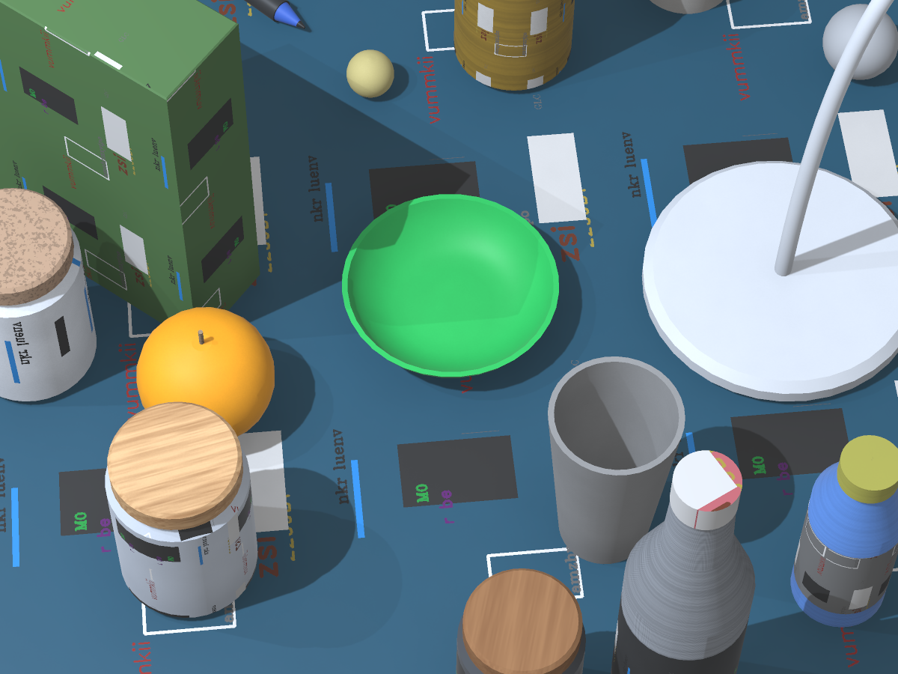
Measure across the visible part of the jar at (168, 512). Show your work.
Real size ≈ 6.8 cm
Edges: (112, 523), (251, 496)
Apparent size = √((251 - 112)² + (523 - 496)²) = 142 px
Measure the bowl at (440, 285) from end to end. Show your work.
Real size ≈ 11.5 cm
Edges: (342, 285), (558, 285)
Apparent size = 558 - 342 = 216 px
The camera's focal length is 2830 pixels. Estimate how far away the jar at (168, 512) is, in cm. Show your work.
Depth = focal length × real size / apparent size = 2830 × 6.8 / 142 = 135.5 cm
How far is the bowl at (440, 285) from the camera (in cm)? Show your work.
Depth = focal length × real size / apparent size = 2830 × 11.5 / 216 = 150.7 cm
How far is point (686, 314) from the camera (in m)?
1.511
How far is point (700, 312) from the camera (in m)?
1.512
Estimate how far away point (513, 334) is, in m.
1.515
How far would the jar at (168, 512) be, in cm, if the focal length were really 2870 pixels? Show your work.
Depth = focal length × real size / apparent size = 2870 × 6.8 / 142 = 137.4 cm
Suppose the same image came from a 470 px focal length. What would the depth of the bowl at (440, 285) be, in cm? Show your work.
Depth = focal length × real size / apparent size = 470 × 11.5 / 216 = 25.0 cm
